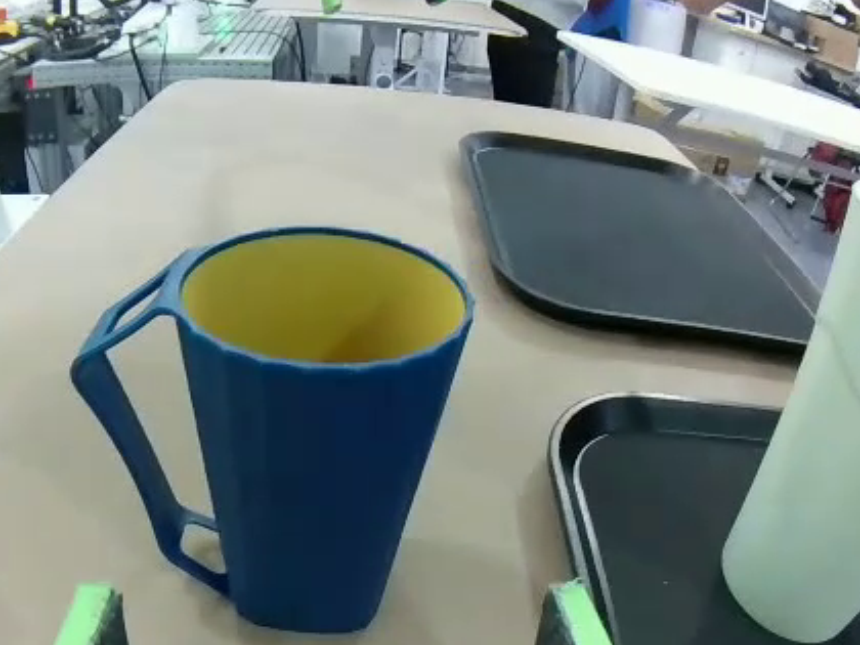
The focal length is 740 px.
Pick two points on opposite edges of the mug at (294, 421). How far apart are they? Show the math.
True size ~ 10.1 cm
Edges: (81, 352), (425, 464)
Apparent size = sqrt((425 - 81)**2 + (464 - 352)**2) = 362 px
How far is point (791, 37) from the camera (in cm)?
304.1
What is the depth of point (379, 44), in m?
1.538
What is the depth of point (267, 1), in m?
1.533
